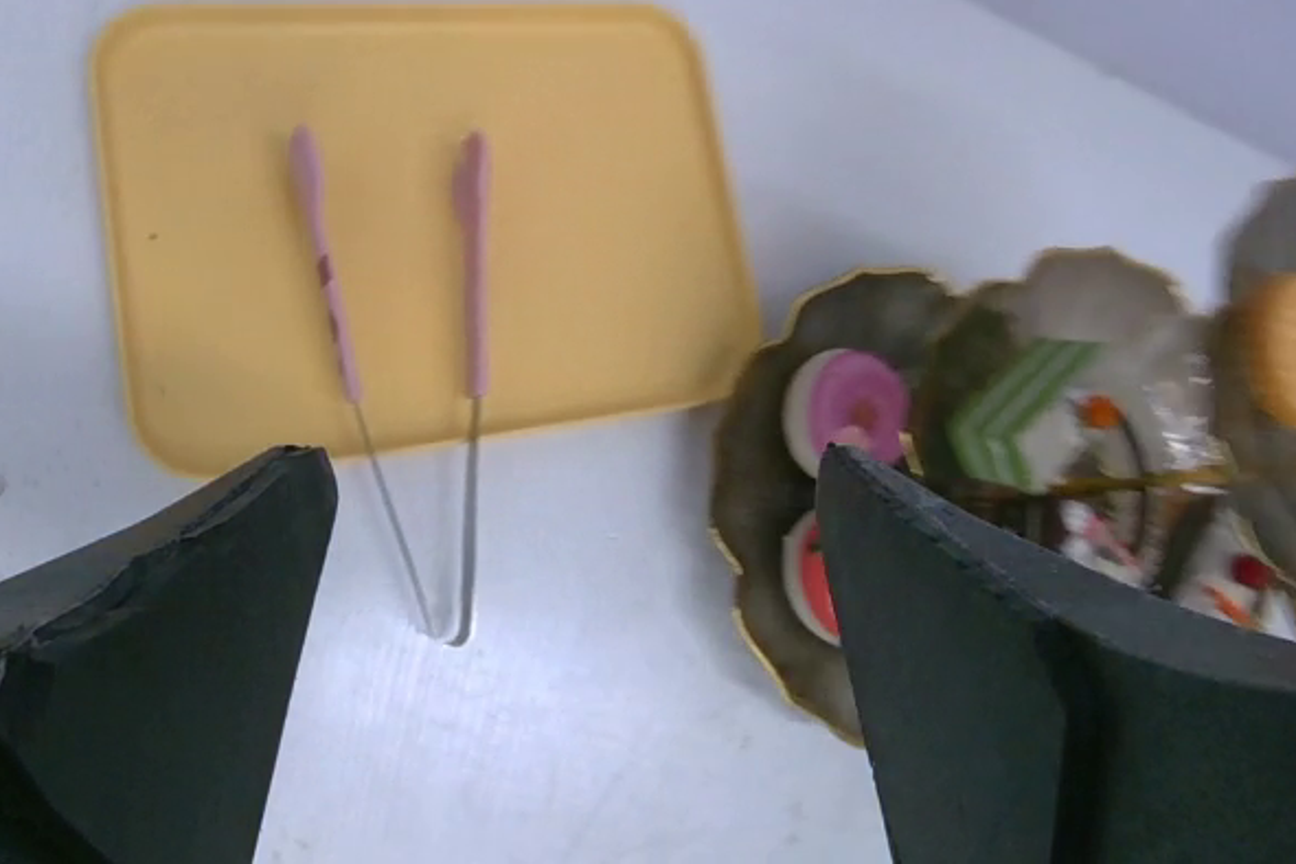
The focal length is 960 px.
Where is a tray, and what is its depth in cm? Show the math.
Pixel: (621, 281)
Endpoints: (111, 249), (725, 173)
Size in the image = sqrt((725 - 111)^2 + (249 - 173)^2) = 619 px
Actual size: about 30.7 cm
Depth = focal length * actual size / size in the image = 960 * 30.7 / 619 = 47.6 cm
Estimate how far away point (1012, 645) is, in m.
0.081
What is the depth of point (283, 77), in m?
0.455
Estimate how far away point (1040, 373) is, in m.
0.368
